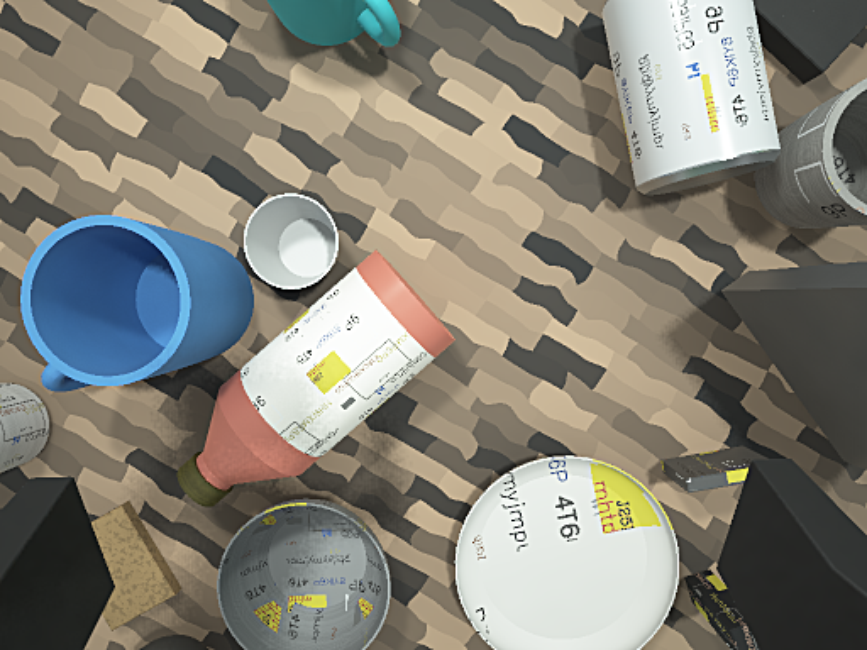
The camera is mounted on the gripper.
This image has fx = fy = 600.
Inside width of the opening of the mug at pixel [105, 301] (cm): 7.0 cm
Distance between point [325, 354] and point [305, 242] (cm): 9.4 cm
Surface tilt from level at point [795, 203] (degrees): 86 deg
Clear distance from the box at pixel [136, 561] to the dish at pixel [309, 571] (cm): 4.6 cm
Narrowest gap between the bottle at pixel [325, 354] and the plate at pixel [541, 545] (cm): 8.3 cm
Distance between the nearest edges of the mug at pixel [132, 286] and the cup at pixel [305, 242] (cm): 1.4 cm
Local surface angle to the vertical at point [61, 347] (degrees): 1 deg
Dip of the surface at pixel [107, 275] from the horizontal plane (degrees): 89 deg
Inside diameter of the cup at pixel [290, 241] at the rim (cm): 5.0 cm
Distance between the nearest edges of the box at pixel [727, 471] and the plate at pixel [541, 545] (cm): 1.5 cm
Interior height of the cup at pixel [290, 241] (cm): 4.2 cm
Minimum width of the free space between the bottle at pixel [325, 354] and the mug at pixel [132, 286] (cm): 1.8 cm
